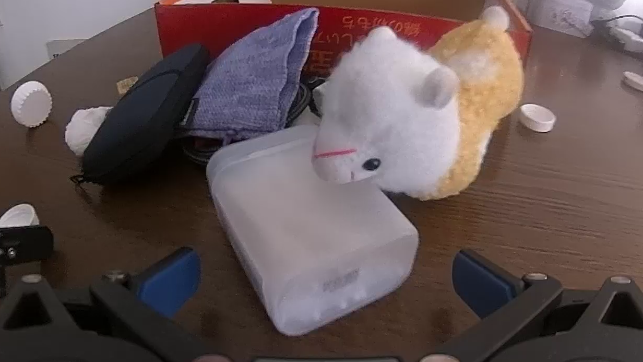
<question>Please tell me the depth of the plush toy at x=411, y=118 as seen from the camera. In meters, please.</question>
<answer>Around 0.145 meters.</answer>
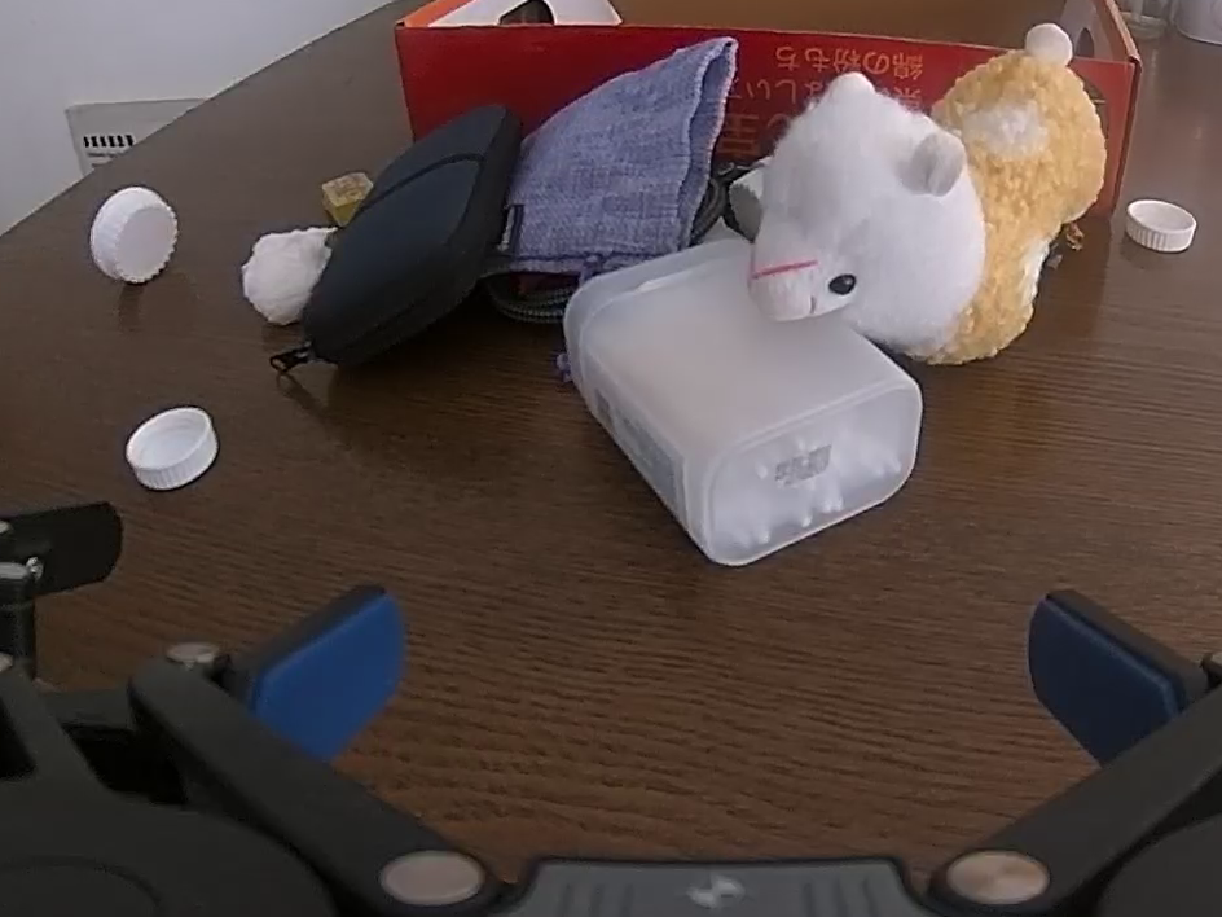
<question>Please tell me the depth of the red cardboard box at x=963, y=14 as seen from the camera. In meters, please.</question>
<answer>Around 0.558 meters.</answer>
